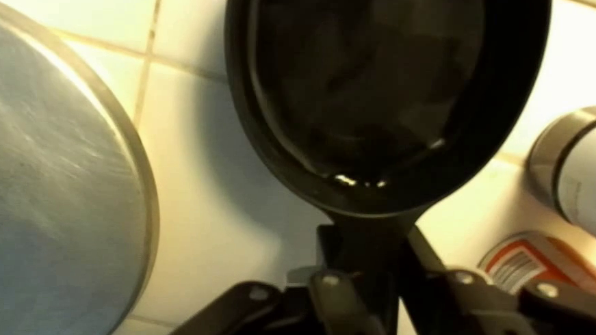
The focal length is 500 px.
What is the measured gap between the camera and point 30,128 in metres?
0.161

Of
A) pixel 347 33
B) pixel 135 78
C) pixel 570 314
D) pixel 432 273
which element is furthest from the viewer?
pixel 135 78

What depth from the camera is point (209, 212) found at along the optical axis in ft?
0.661

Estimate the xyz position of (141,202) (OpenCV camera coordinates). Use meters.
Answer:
(-0.055, 0.012, 0.174)

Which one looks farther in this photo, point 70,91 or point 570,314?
point 70,91

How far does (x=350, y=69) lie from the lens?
162 millimetres

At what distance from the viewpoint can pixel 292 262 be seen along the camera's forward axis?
21.2 cm

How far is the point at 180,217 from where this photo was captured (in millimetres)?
201

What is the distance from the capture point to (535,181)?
0.201m

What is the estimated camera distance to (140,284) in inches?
7.32

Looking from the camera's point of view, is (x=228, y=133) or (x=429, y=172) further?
(x=228, y=133)

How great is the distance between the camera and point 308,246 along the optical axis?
0.209 m

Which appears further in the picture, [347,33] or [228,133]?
[228,133]

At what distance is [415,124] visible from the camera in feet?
0.547

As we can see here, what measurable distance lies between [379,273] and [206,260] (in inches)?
3.26

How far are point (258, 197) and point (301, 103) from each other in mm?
52

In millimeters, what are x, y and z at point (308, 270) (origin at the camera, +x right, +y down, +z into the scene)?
(3, 29, 141)

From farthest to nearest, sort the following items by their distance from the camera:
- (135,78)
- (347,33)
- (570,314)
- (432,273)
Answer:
1. (135,78)
2. (347,33)
3. (432,273)
4. (570,314)

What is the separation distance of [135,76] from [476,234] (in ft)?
0.493

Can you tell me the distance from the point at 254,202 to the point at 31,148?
0.082 metres

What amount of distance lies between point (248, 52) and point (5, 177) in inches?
3.62

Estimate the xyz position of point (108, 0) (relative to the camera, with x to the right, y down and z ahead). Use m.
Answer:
(-0.065, -0.057, 0.174)

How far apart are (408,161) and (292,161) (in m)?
0.039
